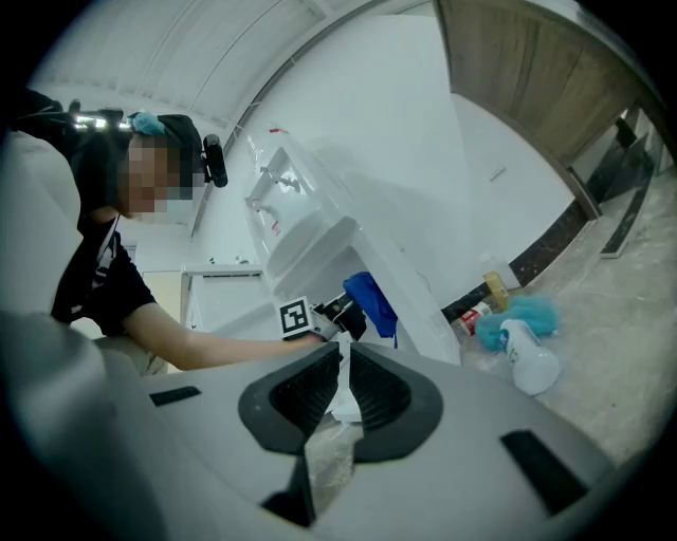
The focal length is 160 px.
> The blue soft cloth at (371, 300) vs the spot at (306, 360): is the first one nearer the camera? Reply YES or NO.
NO.
> How far away does the spot at (241, 260) sit from the point where this was shot?
108.3 centimetres.
> How much further away from here is the spot at (327, 135) than the spot at (289, 359)?
70.5 centimetres.
> Could you estimate how far the black-and-white marker cube at (294, 316) is from the camera?
27.5 centimetres.
> Next: depth of the spot at (299, 137) minus depth of the spot at (198, 268).
26.2 centimetres.
> Work out how far the spot at (412, 247) is from the camera's viewpoint.
54.9 centimetres.
